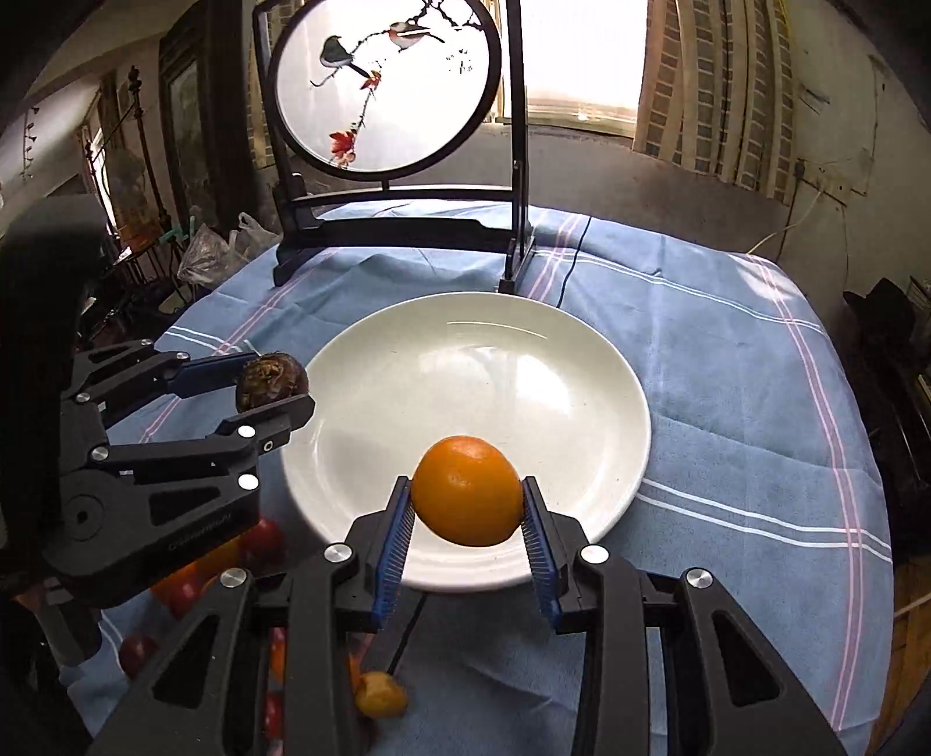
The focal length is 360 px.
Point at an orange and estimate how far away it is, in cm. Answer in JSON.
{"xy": [469, 492], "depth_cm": 10.3}
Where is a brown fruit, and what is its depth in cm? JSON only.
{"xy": [269, 378], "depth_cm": 15.6}
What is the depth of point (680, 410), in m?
0.260
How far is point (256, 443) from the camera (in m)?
0.120
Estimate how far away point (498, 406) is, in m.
0.268
